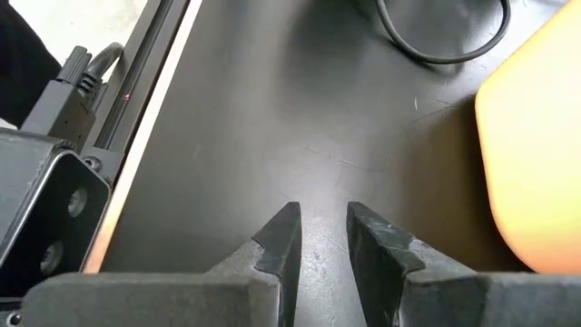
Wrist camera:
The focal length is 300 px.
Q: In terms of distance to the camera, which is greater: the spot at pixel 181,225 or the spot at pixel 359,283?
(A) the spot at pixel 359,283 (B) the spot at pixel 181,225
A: B
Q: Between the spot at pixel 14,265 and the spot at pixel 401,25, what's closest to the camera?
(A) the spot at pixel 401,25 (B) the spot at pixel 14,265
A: B
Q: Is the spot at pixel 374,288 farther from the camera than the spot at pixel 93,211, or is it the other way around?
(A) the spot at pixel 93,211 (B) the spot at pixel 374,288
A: A
